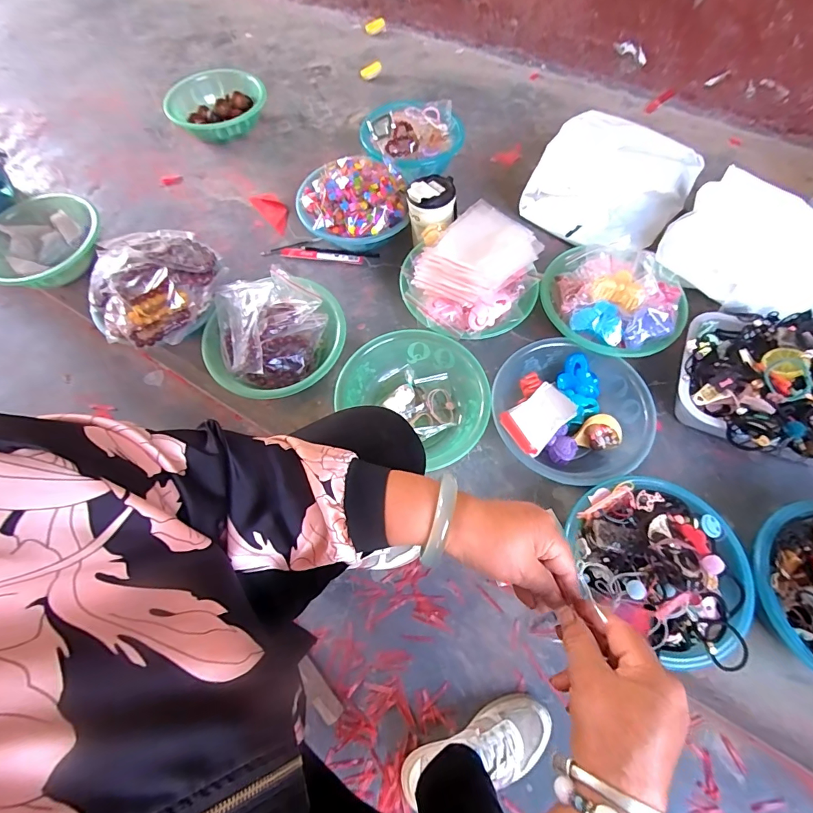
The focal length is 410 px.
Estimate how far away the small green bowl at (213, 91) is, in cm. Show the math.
Endpoints: (162, 103), (265, 103)
Actual size: about 25.7 cm
Size in pixels = 265 - 162 = 103 px
Depth = focal length * actual size / size in pixels = 410 * 25.7 / 103 = 102.3 cm
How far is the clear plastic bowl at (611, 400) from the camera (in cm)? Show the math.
Endpoints: (492, 411), (656, 411)
Actual size: about 26.0 cm
Size in pixels = 656 - 492 = 164 px
Depth = focal length * actual size / size in pixels = 410 * 26.0 / 164 = 65.0 cm
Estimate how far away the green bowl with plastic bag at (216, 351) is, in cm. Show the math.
Endpoints: (206, 370), (343, 313)
Actual size: about 25.8 cm
Size in pixels = sqrt((343 - 206)^2 + (370 - 313)^2) = 148 px
Depth = focal length * actual size / size in pixels = 410 * 25.8 / 148 = 71.5 cm
